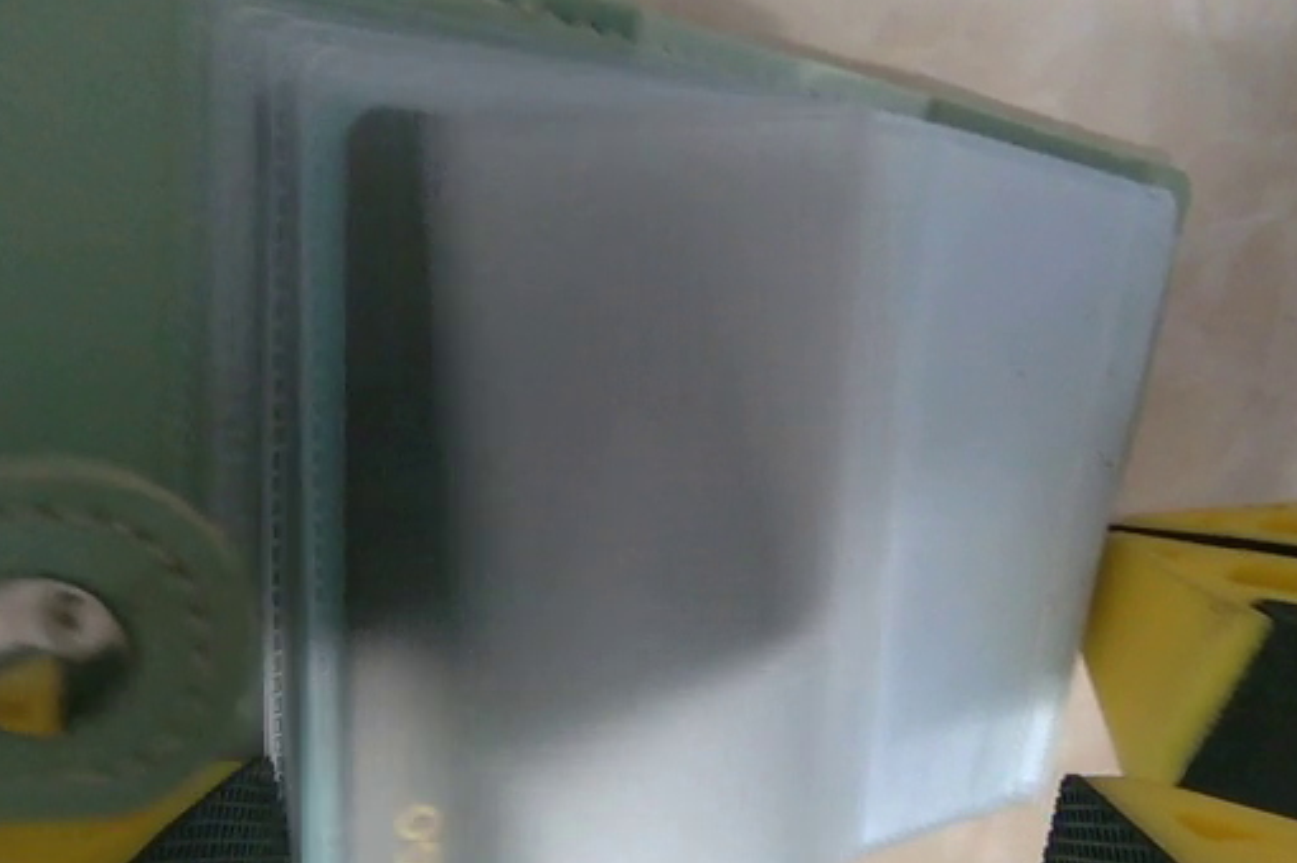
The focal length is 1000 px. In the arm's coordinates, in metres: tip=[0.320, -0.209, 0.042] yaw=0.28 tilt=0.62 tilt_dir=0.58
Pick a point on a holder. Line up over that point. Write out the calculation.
Holder: pixel (44, 219)
Where the gripper would land: (573, 730)
Error right in the image ~ -0.041 m
Error up in the image ~ 0.056 m
Image right, in the arm's axes = (cos(yaw), sin(yaw)) = (cos(0.28), sin(0.28)) = (0.961, 0.276)
Image up, in the arm's axes = (-sin(yaw), cos(yaw)) = (-0.276, 0.961)
Move = error right * image right + error up * image up = -0.041 * (0.961, 0.276) + 0.056 * (-0.276, 0.961) = (-0.055, 0.042) m
Target = tip + move = (0.320, -0.209) + (-0.055, 0.042) = (0.265, -0.167) m
Distance to move = sqrt((-0.055)**2 + 0.042**2) = 0.069 m
Lined up before moving (within 0.02 m)? 0.069 >= 0.02, so no
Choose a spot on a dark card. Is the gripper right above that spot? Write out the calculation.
Dark card: pixel (397, 422)
Where the gripper would land: (573, 730)
Error right in the image ~ -0.016 m
Error up in the image ~ 0.037 m
Image right, in the arm's axes = (cos(yaw), sin(yaw)) = (cos(0.28), sin(0.28)) = (0.961, 0.276)
Image up, in the arm's axes = (-sin(yaw), cos(yaw)) = (-0.276, 0.961)
Move = error right * image right + error up * image up = -0.016 * (0.961, 0.276) + 0.037 * (-0.276, 0.961) = (-0.026, 0.031) m
Target = tip + move = (0.320, -0.209) + (-0.026, 0.031) = (0.294, -0.178) m
Distance to move = sqrt((-0.026)**2 + 0.031**2) = 0.040 m
Lined up (within 0.02 m)? 0.040 >= 0.02, so no
